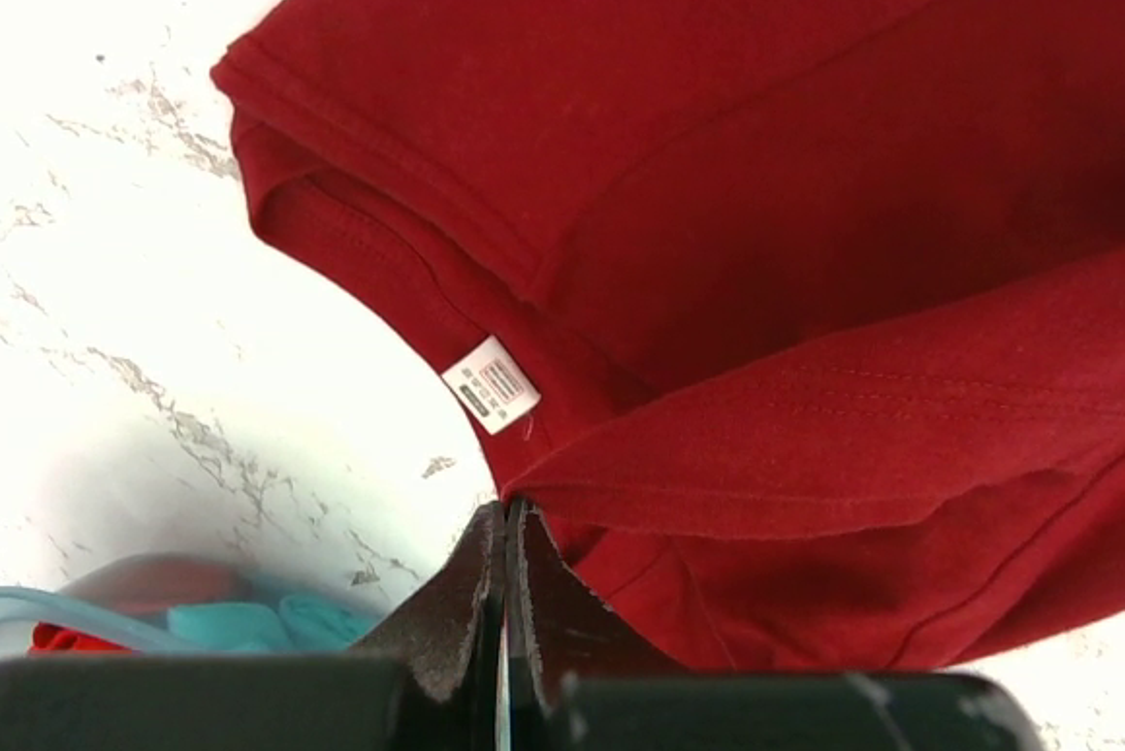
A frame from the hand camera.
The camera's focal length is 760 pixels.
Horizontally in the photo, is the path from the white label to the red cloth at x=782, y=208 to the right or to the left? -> Right.
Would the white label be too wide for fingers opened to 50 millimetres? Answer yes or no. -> No.
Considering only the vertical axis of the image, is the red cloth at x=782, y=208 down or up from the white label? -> Up.
